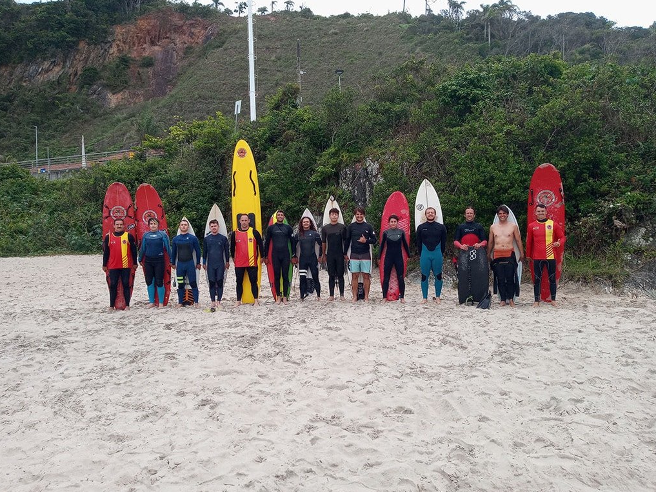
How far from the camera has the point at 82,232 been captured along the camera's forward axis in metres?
17.0

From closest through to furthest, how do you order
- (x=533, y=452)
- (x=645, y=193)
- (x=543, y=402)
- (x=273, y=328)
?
(x=533, y=452) < (x=543, y=402) < (x=273, y=328) < (x=645, y=193)

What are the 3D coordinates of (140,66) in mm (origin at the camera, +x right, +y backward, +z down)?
(-14900, -40543, -14231)

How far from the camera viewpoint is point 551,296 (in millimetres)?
6955

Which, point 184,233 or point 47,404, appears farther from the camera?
point 184,233

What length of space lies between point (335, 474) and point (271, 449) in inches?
19.3

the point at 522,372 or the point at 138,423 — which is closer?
the point at 138,423

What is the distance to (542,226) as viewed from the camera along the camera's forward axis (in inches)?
268

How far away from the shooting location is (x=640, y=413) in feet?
11.7

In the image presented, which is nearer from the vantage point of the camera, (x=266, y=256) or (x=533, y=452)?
(x=533, y=452)

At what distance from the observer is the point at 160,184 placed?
53.9 ft

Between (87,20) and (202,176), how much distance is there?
110ft

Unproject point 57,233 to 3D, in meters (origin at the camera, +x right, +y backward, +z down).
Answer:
(-9.10, -17.15, -0.43)

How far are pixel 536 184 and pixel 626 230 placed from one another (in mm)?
2443

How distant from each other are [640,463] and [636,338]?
2436mm

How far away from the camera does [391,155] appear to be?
472 inches

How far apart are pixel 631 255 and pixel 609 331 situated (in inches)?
164

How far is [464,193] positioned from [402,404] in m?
7.00

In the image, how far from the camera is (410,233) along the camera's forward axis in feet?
35.1

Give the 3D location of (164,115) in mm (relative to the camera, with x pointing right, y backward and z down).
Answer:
(-10869, -34016, -8718)

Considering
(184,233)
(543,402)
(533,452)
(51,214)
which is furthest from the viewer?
(51,214)

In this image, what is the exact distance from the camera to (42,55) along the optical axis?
4003 centimetres

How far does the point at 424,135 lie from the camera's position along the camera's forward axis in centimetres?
1170
